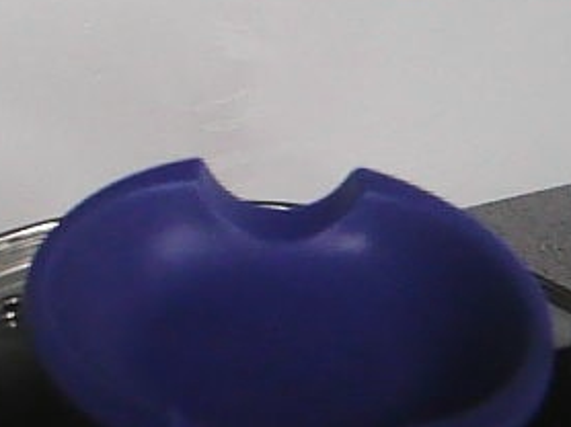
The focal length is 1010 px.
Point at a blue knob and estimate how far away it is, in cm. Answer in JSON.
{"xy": [315, 360], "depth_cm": 12.2}
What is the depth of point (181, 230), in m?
0.130
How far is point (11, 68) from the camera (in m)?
0.375
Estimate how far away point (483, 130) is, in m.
0.491
